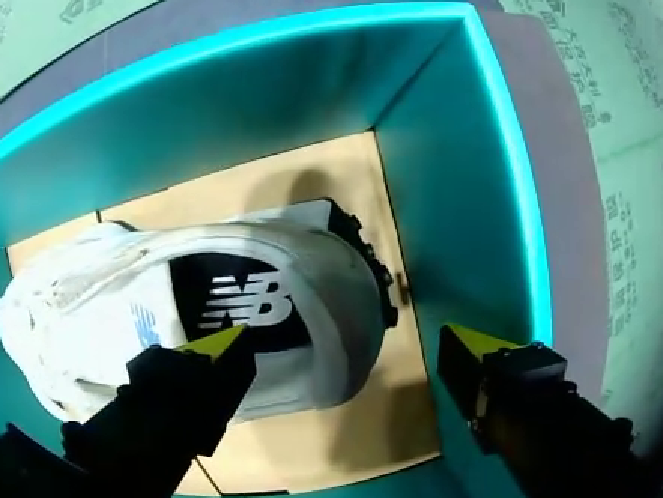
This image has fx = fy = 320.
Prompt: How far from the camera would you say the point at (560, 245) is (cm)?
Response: The camera is 23.4 cm from the point at (560, 245).

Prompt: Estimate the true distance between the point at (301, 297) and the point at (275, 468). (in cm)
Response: They're about 21.5 cm apart.

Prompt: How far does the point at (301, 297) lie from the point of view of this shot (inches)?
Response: It's 4.3 in away.

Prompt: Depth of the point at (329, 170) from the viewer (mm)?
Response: Depth: 197 mm.

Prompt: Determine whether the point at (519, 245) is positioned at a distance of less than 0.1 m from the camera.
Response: Yes.

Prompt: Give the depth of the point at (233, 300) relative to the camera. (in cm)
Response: I'd say 16.1 cm.

